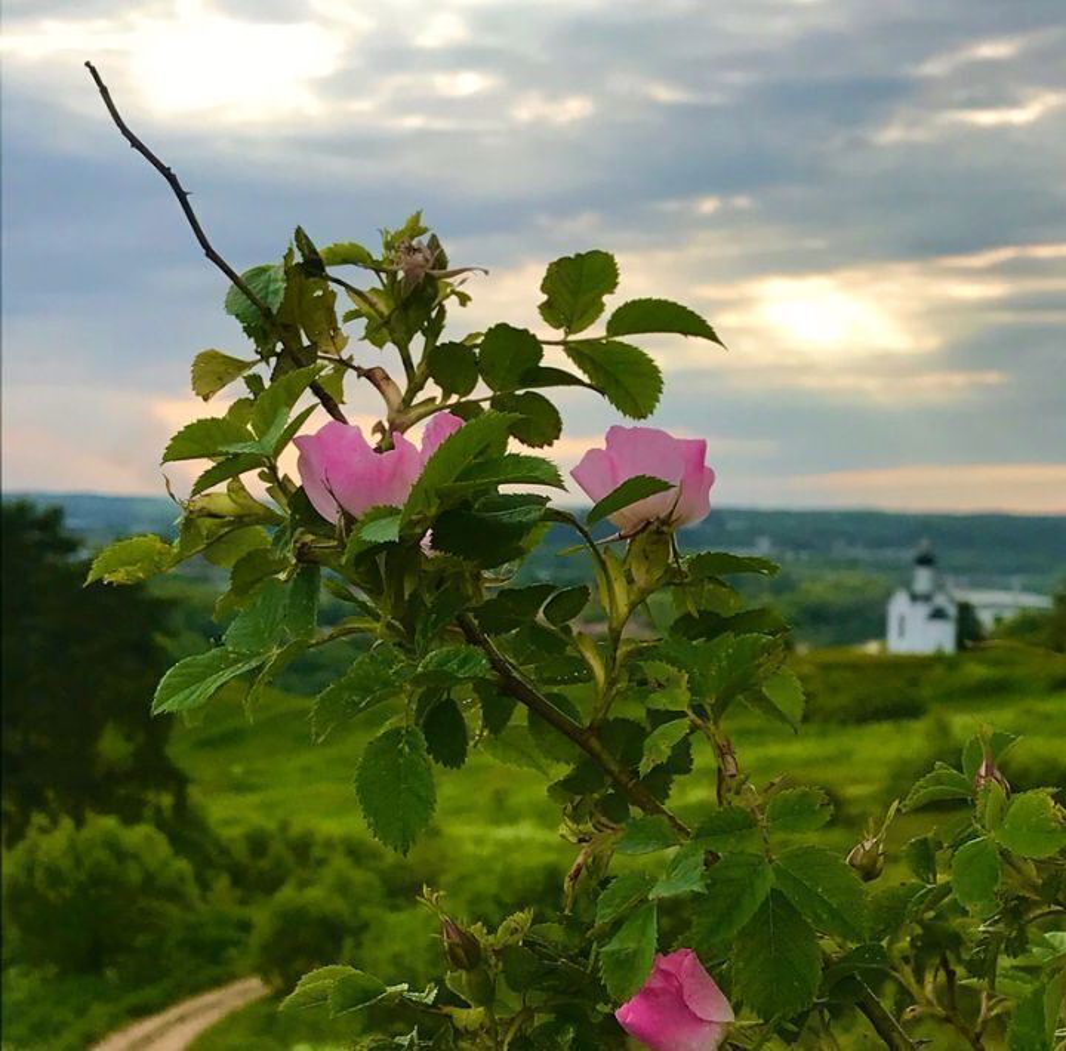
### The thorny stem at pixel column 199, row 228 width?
A gripper closing on the thorny stem at pixel column 199, row 228 needs an opening of about 3 mm.

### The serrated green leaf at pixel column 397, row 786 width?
A gripper closing on the serrated green leaf at pixel column 397, row 786 needs an opening of about 22 mm.

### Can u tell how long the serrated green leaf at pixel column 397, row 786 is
Tip to tip, the serrated green leaf at pixel column 397, row 786 measures about 34 mm.

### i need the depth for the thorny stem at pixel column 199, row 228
From the lens, the thorny stem at pixel column 199, row 228 is about 668 mm away.

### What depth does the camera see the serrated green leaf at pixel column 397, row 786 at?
The photo places the serrated green leaf at pixel column 397, row 786 at a depth of 608 mm.

